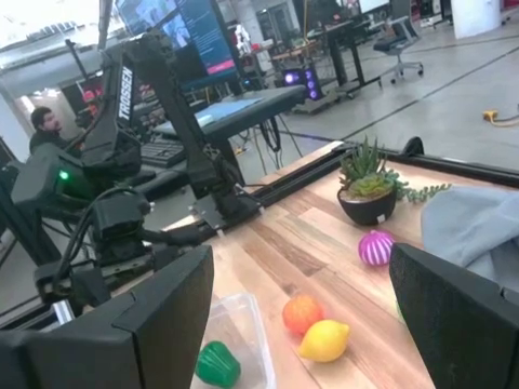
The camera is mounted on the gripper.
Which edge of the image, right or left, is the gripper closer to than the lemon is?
left
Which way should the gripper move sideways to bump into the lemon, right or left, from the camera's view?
right
